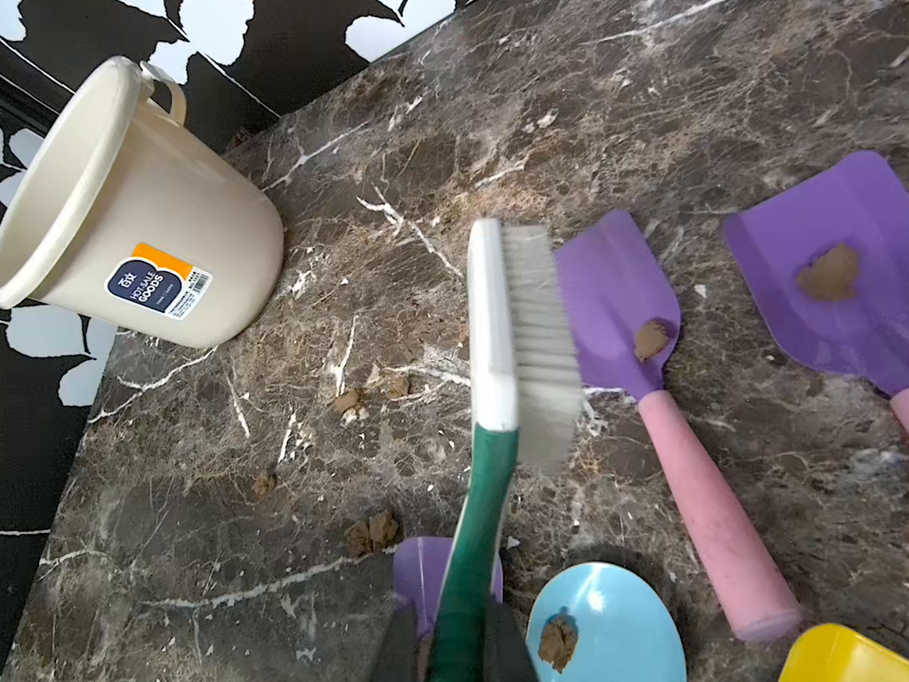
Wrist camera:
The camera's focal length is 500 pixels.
How far must the end effector move forward until its tips are level with the brush at (518,334) in centimetres? Return JSON.
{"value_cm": 5.6}

How far left/right must the TCP travel to sit in line with the brush at (518,334) in centimetres? Return JSON. Count left as positive.
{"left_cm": -1.8}

